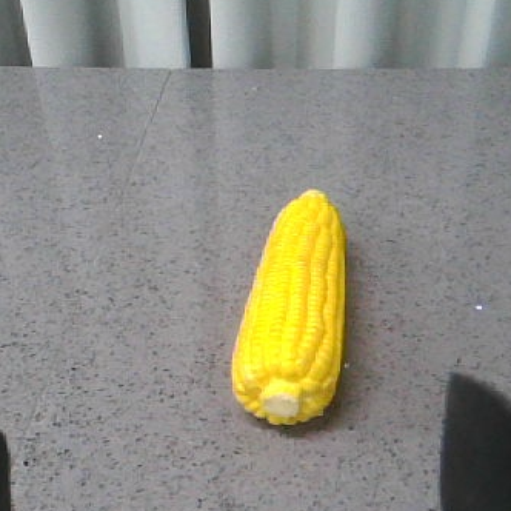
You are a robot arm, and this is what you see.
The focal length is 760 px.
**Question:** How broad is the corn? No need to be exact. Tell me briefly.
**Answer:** About 0.05 m across.

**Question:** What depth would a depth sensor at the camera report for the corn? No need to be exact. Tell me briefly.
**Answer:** Close to 0.34 m.

